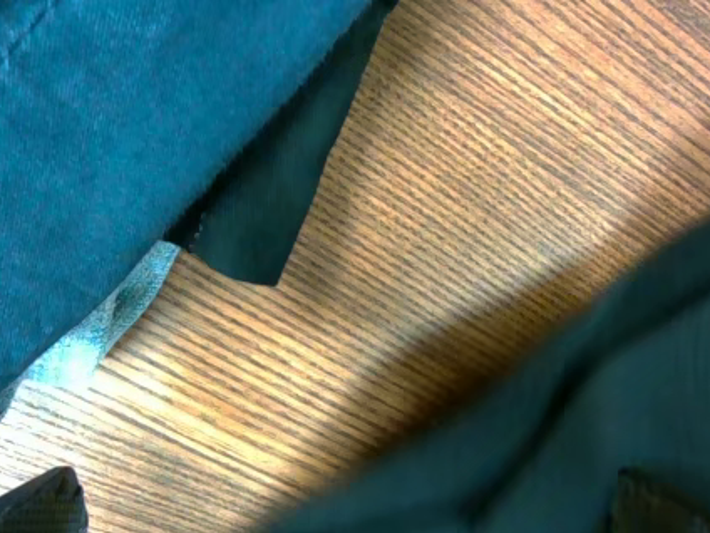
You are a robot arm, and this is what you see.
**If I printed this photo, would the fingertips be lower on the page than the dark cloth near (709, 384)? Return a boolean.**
True.

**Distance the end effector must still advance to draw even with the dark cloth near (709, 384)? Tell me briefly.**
Roughly 2 inches ahead of the tips.

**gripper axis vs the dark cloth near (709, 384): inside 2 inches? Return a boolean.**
False

